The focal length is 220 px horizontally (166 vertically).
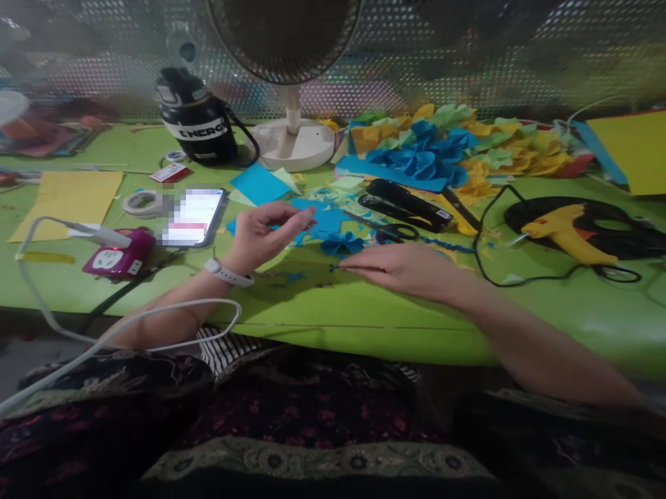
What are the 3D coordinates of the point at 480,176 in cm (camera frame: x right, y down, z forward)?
(25.6, -17.3, 43.9)

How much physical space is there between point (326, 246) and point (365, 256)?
4.04 inches

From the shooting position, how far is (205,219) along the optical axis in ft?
1.118

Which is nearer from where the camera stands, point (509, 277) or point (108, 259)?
point (108, 259)

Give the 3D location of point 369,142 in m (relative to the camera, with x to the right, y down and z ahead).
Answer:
(0.072, -0.296, 0.477)

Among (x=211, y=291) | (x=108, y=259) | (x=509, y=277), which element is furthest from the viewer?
(x=509, y=277)

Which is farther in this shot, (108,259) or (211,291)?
(108,259)

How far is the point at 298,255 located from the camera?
0.331 metres

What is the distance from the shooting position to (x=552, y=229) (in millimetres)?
373

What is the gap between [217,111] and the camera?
343 mm

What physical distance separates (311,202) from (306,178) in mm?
85

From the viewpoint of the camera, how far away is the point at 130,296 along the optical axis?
26.2 cm

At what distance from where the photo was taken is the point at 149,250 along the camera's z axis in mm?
296

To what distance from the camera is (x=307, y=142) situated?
1.436 ft

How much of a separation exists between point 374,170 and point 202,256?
386 millimetres

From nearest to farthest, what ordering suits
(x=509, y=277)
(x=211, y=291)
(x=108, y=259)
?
(x=211, y=291) → (x=108, y=259) → (x=509, y=277)

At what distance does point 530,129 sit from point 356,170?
1.238 ft

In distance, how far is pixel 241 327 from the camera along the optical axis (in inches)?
10.27

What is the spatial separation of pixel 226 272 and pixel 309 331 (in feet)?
0.467

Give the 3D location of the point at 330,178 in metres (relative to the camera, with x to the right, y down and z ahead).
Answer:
(-0.008, -0.186, 0.435)

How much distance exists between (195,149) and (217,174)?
0.066 meters

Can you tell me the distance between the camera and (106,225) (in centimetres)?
32.2

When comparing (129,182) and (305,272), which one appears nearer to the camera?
(305,272)
